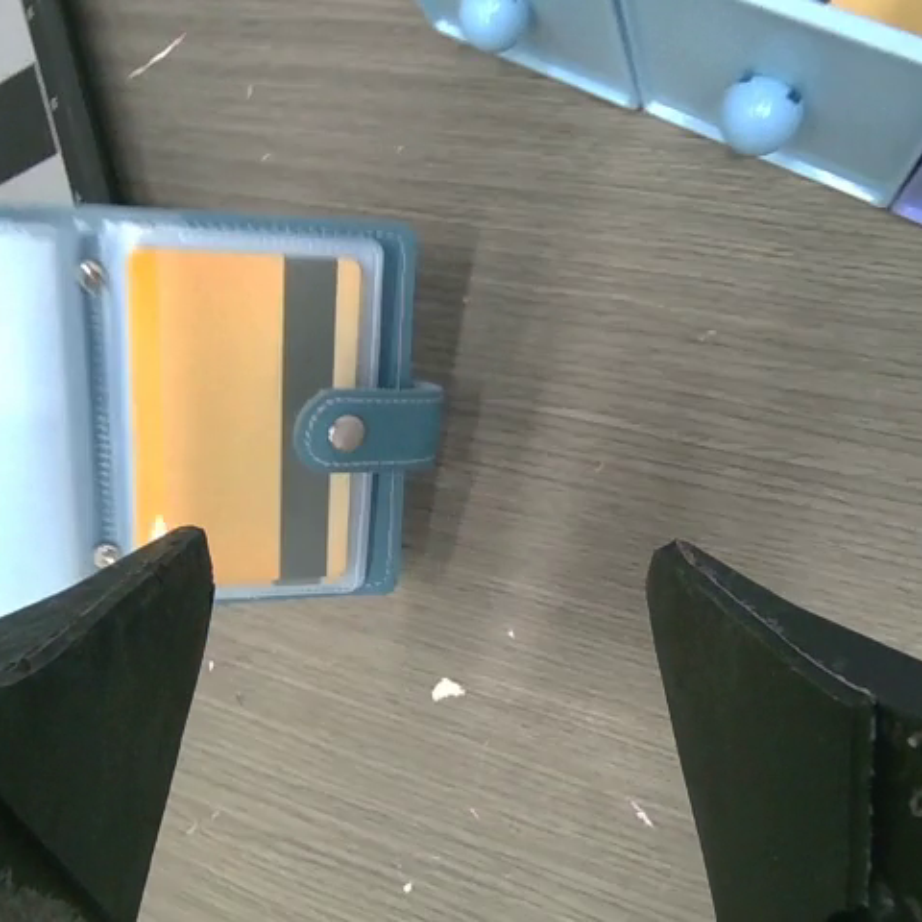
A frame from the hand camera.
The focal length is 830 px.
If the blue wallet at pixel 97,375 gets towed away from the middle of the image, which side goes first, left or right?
left

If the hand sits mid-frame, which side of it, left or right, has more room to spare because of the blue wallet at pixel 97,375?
right

